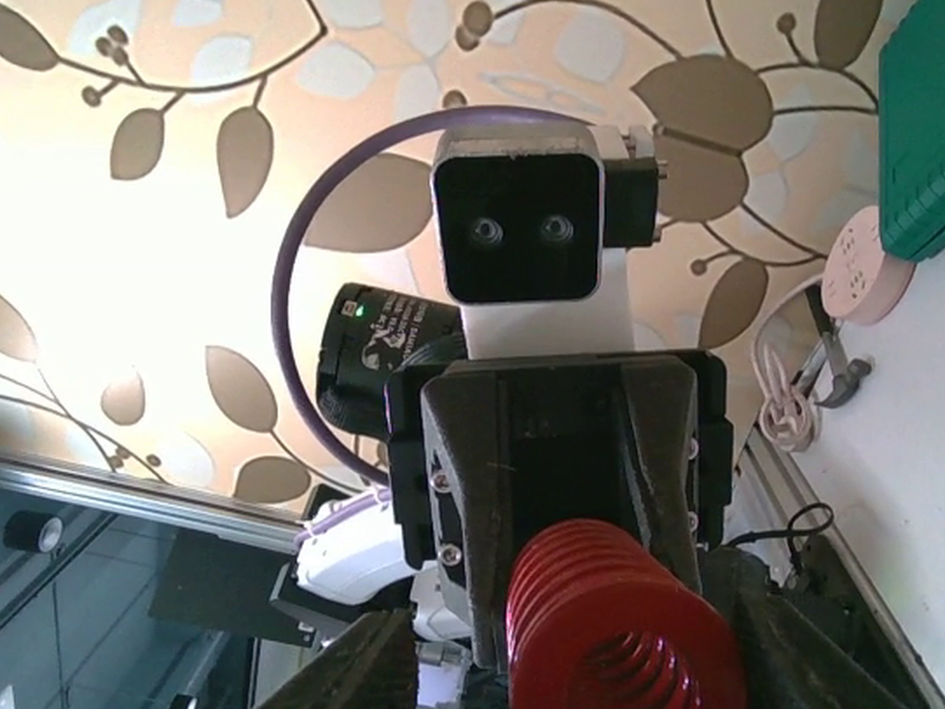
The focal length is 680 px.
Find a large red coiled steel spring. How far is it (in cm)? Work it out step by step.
Location: (629, 699)
Edges: (511, 671), (739, 660)
Span in the image = √((739 - 511)² + (671 - 660)²) = 228 px
Actual span ≈ 2.9 cm
Distance = focal length · actual span / span in the image = 680 · 2.9 / 228 = 8.6 cm
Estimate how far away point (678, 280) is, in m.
0.715
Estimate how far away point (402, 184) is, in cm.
67.4
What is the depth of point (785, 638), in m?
0.080
